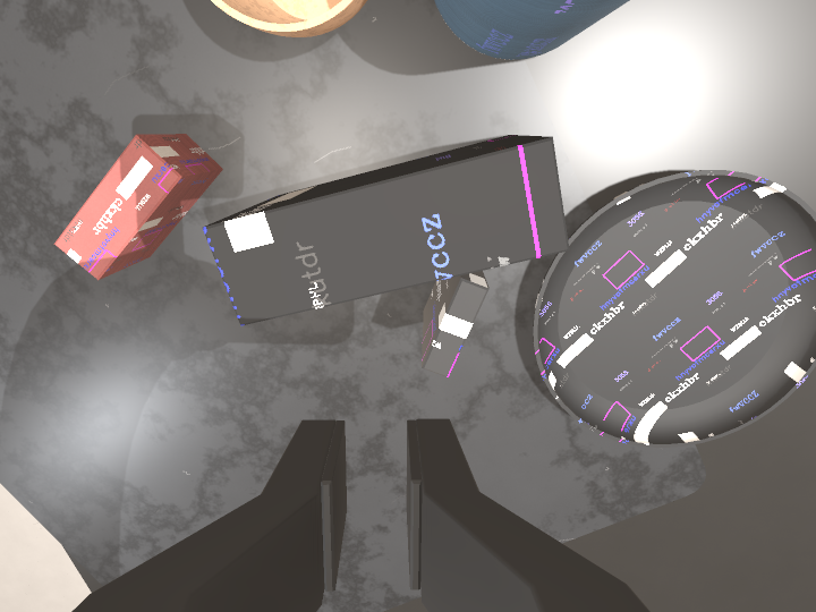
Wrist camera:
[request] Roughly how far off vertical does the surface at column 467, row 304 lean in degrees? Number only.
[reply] 90
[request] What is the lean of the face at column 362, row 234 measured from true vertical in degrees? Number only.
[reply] 90
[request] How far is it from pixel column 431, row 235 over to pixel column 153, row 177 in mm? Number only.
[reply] 117
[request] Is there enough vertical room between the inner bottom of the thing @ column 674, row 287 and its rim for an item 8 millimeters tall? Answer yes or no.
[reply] yes
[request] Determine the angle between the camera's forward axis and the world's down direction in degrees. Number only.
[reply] 20
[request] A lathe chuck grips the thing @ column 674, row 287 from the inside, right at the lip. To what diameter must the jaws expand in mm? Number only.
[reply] 135
